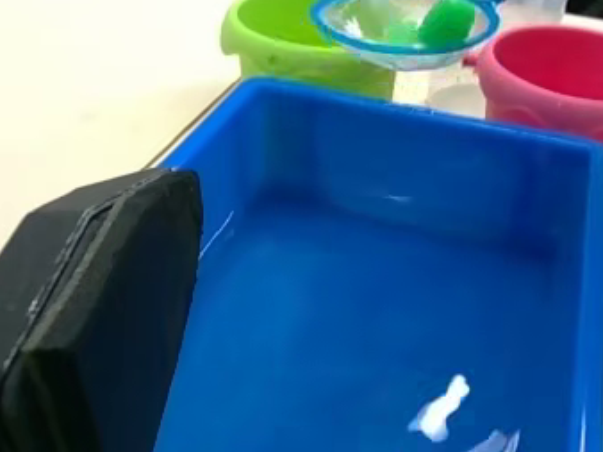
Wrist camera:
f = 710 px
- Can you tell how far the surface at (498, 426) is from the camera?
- About 26.4 cm from the camera.
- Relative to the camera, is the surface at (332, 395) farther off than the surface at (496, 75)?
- No
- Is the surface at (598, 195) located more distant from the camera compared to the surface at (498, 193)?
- No
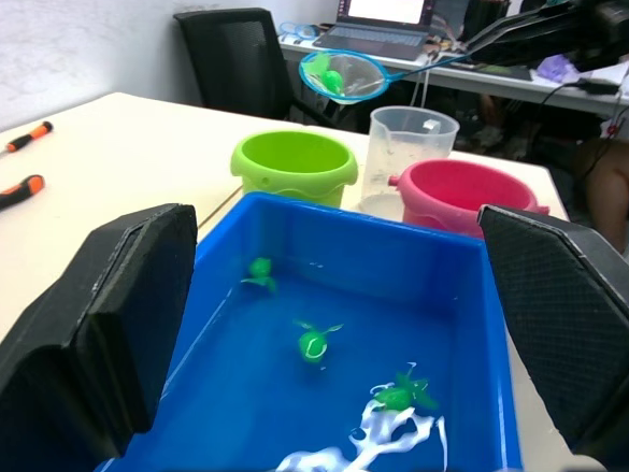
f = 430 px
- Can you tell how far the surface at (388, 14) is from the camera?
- About 141.9 cm from the camera.
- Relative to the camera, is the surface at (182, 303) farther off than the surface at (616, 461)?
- Yes
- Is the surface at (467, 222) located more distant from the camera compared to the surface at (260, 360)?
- Yes
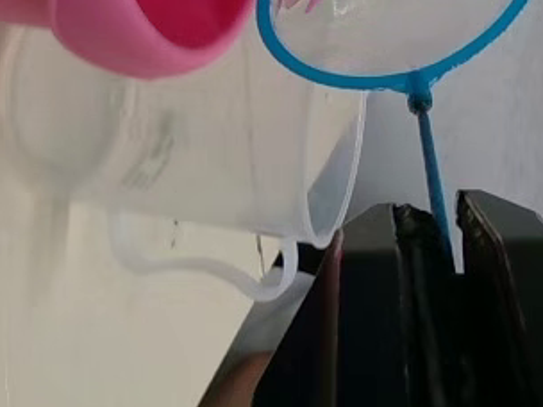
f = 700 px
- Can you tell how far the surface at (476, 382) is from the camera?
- About 6.6 cm from the camera.
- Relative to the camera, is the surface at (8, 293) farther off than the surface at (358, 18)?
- Yes
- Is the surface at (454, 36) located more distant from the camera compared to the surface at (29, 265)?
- No
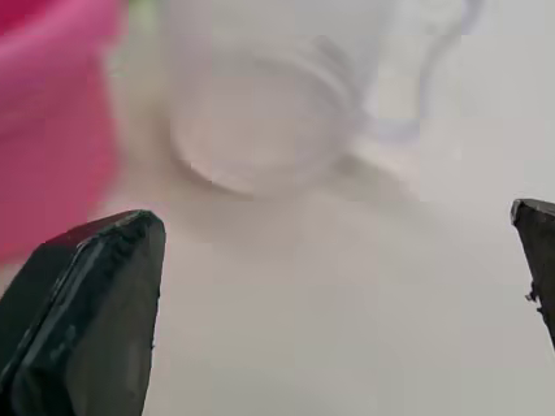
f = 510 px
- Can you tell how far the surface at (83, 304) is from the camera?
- About 6.3 cm from the camera.
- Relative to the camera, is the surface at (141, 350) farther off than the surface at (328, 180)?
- No
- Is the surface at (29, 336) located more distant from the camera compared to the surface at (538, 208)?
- No
